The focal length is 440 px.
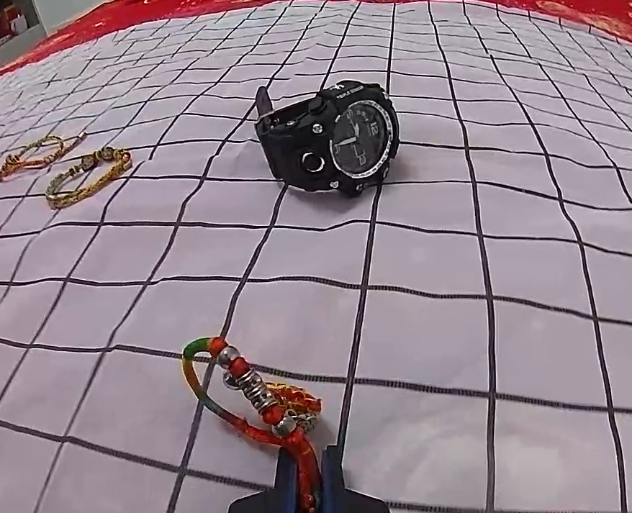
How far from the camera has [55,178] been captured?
267 mm

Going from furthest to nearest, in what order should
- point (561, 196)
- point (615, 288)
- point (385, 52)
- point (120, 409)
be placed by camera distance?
1. point (385, 52)
2. point (561, 196)
3. point (615, 288)
4. point (120, 409)

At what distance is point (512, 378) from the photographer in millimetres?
134

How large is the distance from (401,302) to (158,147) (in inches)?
7.70

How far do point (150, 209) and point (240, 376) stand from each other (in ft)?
0.460

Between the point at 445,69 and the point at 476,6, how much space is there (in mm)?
300

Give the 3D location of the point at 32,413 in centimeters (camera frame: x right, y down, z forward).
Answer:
(-11.1, 5.5, 13.8)

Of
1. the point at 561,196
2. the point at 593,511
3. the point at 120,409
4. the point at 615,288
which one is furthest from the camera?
the point at 561,196

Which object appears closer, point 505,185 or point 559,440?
point 559,440

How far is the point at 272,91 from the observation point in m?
0.323

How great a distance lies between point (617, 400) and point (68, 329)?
219 mm

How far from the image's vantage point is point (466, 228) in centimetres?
18.7

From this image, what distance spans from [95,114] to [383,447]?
0.363 metres

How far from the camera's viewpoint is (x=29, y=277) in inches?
7.84

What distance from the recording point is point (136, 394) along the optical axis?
0.142 meters

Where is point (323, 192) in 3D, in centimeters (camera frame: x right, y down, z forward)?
(0.4, -3.2, 21.8)

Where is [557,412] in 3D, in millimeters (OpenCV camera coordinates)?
(81, 47, 124)

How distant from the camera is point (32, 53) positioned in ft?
2.605

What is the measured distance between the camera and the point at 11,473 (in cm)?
12.0

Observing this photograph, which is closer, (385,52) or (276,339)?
(276,339)

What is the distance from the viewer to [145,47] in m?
0.501

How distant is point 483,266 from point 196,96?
26.3 cm
